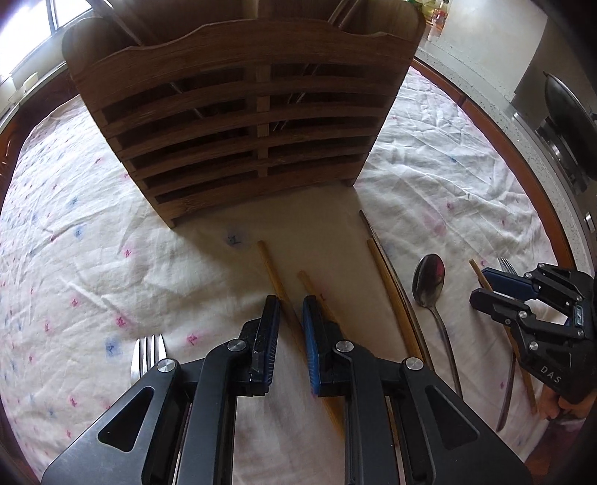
Input: what is distance of the fork at pixel (148, 354) to the camera
Answer in inches.
Output: 4.1 inches
Input: Need depth of the spoon at pixel (428, 280) from the camera. Answer in inches.
Output: 4.9 inches
Input: Find the depth of the point at (333, 144). Answer in inches.
Output: 4.9 inches
Input: How far is the wooden chopstick at pixel (274, 276) from me, looking through this camera in inches?
Output: 5.2 inches
Input: Find the distance between the wooden chopstick at pixel (274, 276) and the fork at pixel (148, 354). Answer in inches.
Output: 3.5 inches
Input: Give the 3D distance separating the point at (259, 327) and the point at (361, 297). Answer in inches.
Output: 2.8 inches
Input: The point at (191, 215) and the slatted wooden utensil holder at pixel (239, 123): which one is nearer to the camera?
Output: the slatted wooden utensil holder at pixel (239, 123)
Input: Does the point at (259, 327) fall at a range of less than 5 inches from the camera? Answer yes or no.
Output: yes
